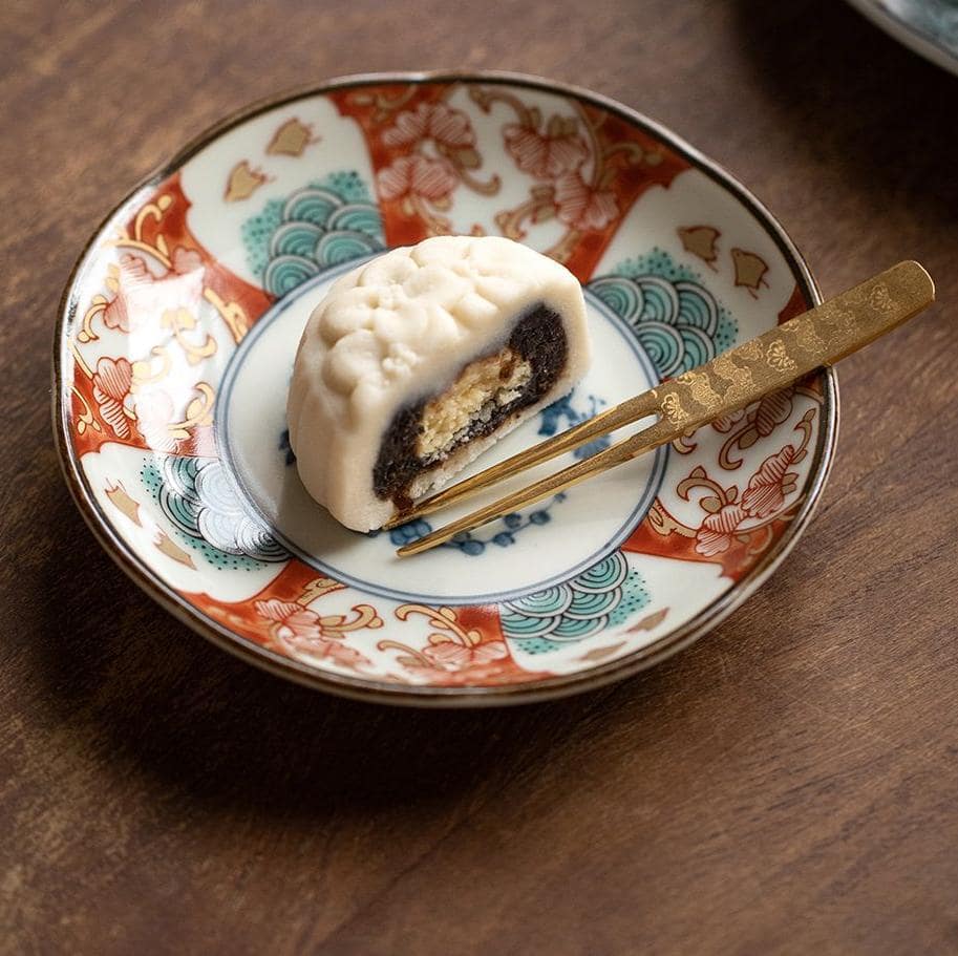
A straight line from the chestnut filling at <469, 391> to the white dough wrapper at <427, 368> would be 16mm long.
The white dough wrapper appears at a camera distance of 333mm.
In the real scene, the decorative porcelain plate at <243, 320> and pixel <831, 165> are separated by 130mm, point to point.
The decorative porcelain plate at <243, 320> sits 366mm from the camera.
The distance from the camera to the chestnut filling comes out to 347mm.
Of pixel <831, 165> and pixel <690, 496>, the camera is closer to pixel <690, 496>.
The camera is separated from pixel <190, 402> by 352mm.
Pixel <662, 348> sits 366mm from the camera.
